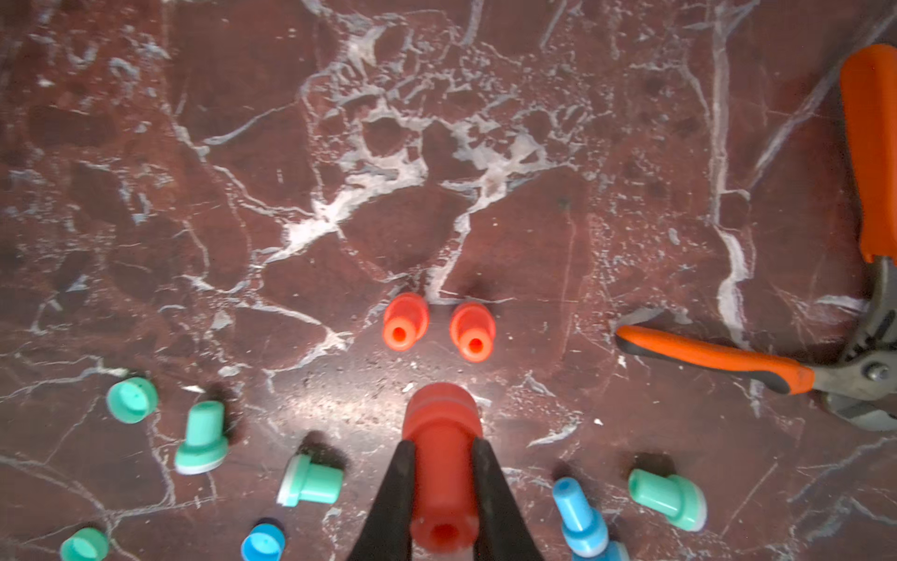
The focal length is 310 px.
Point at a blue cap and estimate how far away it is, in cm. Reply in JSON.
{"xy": [266, 536], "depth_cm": 21.6}
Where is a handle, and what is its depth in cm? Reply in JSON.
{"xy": [783, 375], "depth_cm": 17.7}
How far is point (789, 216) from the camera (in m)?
0.18
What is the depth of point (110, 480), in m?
0.22
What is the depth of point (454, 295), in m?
0.19
